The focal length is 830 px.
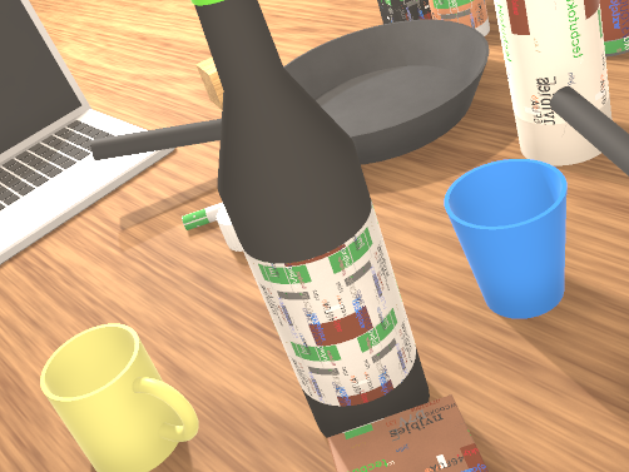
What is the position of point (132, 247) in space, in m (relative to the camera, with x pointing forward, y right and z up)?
(0.783, -0.173, -0.011)

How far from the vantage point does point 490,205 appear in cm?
57.8

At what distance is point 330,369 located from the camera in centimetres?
47.3

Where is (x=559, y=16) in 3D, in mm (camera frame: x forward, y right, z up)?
(614, 180, 161)

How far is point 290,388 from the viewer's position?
1.878ft

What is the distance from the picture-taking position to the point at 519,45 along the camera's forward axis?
0.64 meters

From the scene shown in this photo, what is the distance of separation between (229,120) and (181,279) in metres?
0.33

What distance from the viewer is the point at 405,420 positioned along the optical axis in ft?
1.58

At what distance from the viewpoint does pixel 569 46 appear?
24.71 inches

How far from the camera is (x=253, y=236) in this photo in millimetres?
426

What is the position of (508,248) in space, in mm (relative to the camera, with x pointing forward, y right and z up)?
(518, 119, -8)

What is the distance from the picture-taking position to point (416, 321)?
591 millimetres

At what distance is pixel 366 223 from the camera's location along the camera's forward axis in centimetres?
43.9
